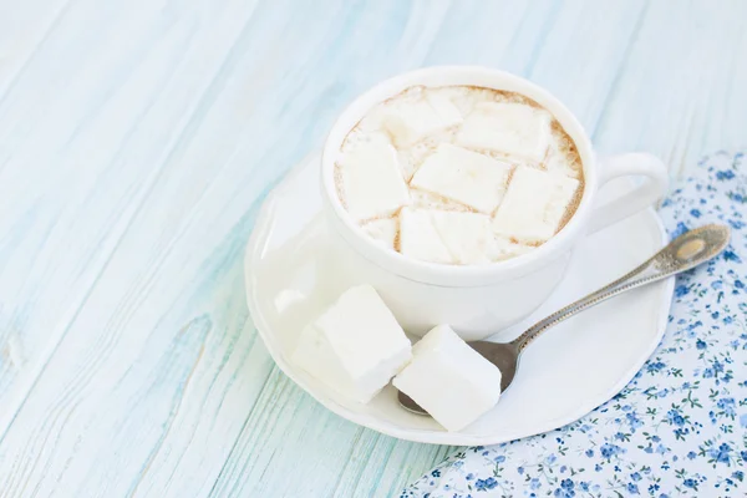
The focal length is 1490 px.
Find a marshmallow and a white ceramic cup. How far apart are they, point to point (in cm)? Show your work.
Marshmallow: at (354, 345), depth ≈ 50.5 cm
White ceramic cup: at (476, 283), depth ≈ 49.9 cm
Difference across the image ≈ 4.6 cm
Depth difference = 50.5 - 49.9 = 0.6 cm
Distance = √(difference across the image² + depth difference²) = √(4.6² + 0.6²) = 4.6 cm
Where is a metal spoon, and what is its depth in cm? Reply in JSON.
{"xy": [643, 274], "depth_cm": 55.1}
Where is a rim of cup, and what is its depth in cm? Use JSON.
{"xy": [436, 268], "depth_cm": 49.5}
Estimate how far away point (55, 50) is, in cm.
65.3
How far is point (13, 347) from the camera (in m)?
0.56
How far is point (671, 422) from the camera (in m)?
0.52
